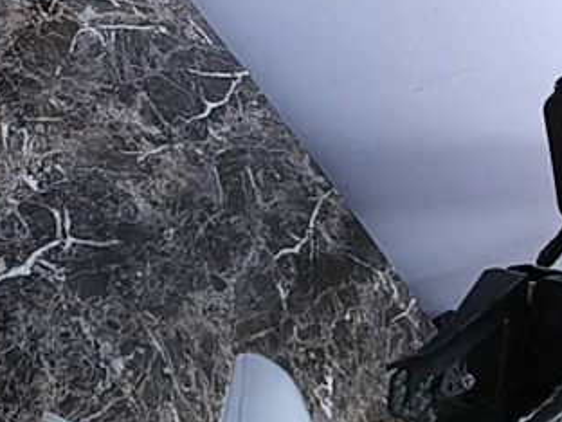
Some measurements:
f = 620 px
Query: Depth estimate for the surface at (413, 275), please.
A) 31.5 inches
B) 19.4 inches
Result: A)
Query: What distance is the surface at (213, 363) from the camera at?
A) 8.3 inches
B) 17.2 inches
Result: B)
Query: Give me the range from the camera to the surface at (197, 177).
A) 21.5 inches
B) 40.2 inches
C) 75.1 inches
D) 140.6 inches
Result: A)
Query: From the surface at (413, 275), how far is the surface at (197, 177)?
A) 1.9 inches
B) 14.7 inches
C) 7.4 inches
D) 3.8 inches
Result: B)
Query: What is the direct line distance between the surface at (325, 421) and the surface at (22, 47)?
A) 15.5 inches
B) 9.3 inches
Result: A)
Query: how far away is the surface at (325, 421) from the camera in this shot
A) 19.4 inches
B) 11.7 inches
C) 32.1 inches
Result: A)
